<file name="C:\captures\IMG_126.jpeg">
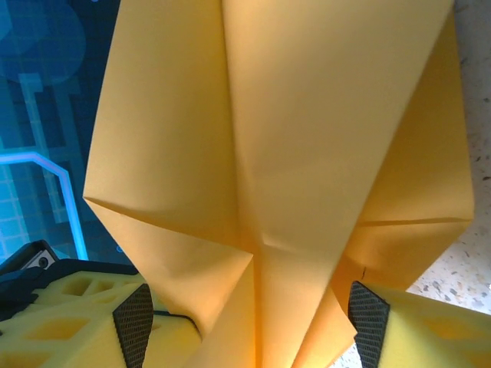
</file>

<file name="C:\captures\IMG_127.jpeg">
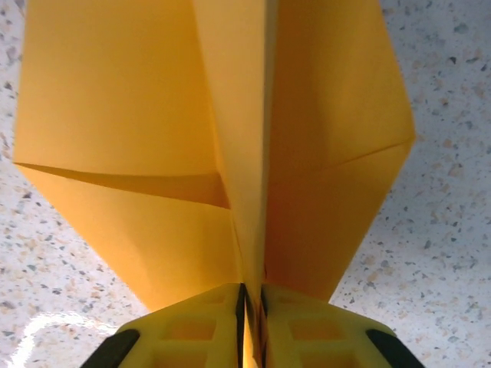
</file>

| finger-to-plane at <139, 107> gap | 65 mm |
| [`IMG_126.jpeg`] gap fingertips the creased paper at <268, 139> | 49 mm |
